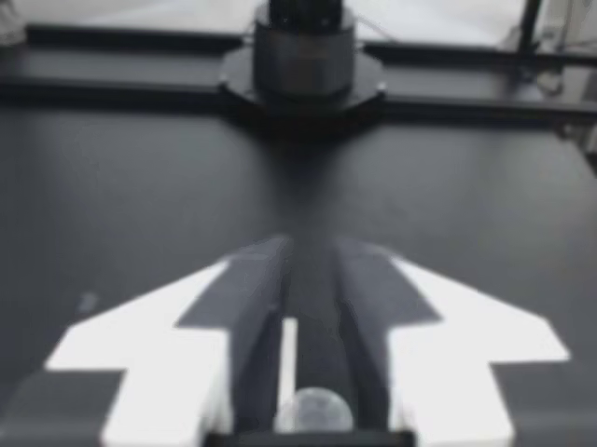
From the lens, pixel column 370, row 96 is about 69.4 centimetres away.
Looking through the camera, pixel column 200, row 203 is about 55.7 centimetres away.
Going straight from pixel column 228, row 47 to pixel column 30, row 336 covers 53.5 centimetres.
